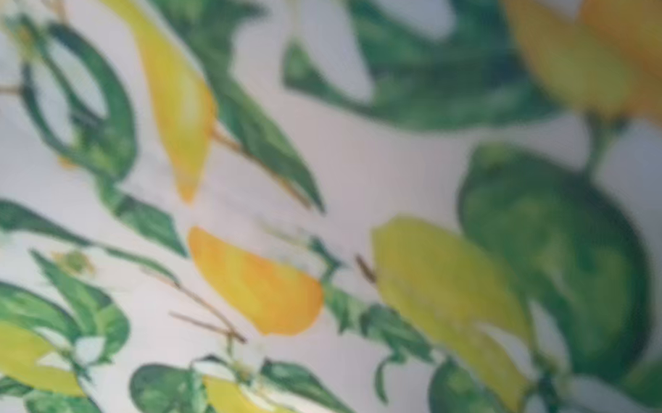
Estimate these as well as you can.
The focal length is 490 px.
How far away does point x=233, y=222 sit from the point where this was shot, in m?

0.080 m

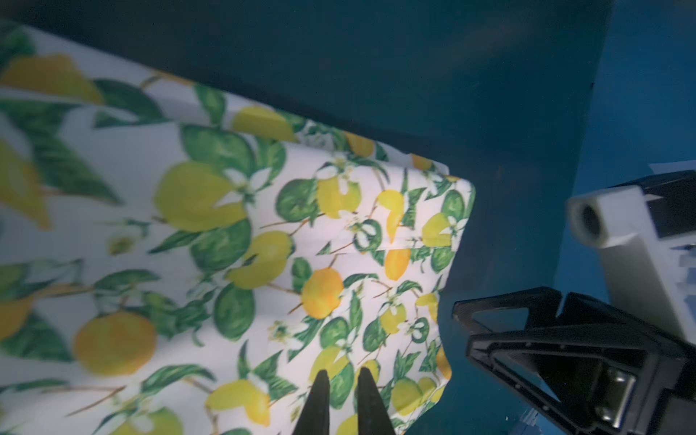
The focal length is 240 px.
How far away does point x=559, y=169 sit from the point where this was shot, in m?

0.350 m

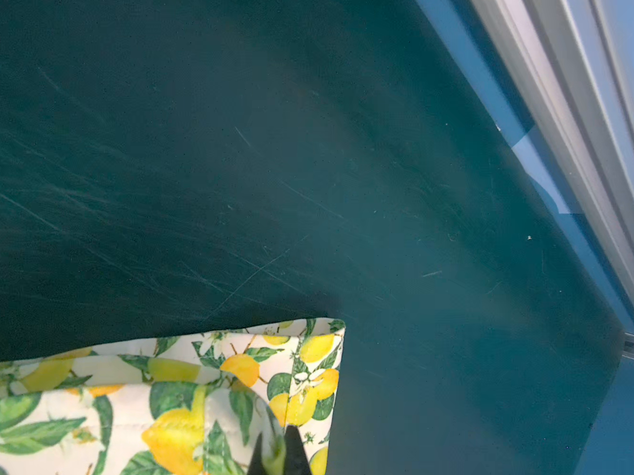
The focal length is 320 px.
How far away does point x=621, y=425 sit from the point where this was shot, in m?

0.571 m

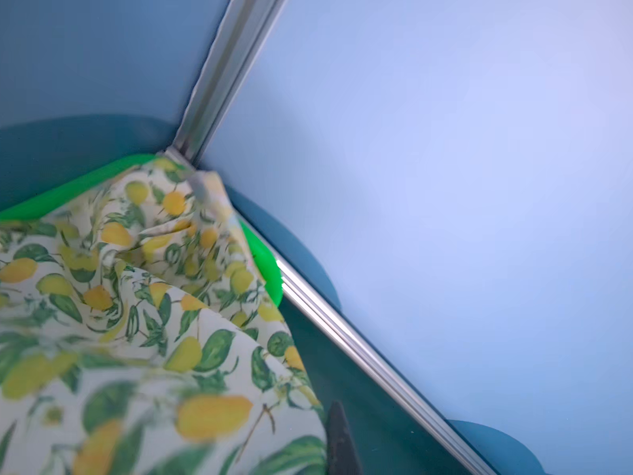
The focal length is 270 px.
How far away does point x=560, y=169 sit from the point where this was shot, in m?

0.255 m

